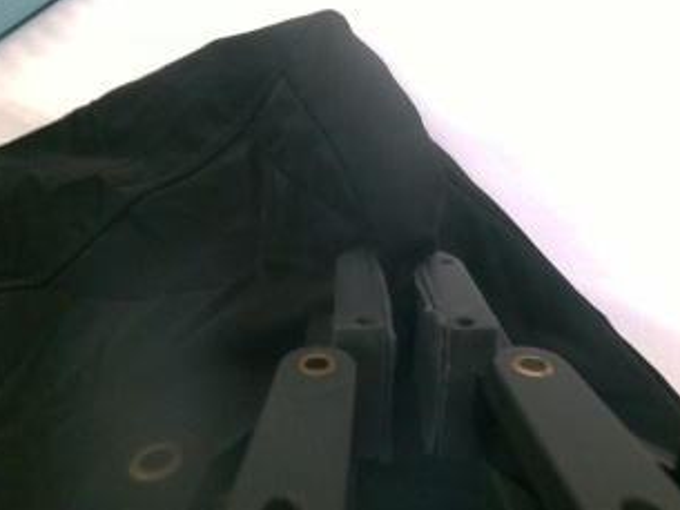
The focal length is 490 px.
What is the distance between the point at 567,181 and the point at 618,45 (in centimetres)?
7.5

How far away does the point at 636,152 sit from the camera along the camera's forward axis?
164mm

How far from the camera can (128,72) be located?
0.247m

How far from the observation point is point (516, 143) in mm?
176

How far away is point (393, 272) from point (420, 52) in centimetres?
12.3

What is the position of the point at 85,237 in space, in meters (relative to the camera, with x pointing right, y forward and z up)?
(-0.092, 0.178, 0.006)

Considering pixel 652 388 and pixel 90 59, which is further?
pixel 90 59

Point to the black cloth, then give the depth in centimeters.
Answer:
(215, 248), 16.9 centimeters

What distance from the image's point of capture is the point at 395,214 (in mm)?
145

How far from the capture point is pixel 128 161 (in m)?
0.194

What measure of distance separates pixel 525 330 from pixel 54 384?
0.140 m

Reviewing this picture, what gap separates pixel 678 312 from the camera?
13.3cm

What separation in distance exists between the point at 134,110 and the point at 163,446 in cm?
17.6

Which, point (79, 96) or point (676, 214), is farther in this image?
point (79, 96)

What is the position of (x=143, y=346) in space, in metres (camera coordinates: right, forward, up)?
(-0.061, 0.152, -0.029)

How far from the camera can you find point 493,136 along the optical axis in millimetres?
179

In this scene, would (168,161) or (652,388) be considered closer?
(652,388)

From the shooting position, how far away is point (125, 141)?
7.80 inches
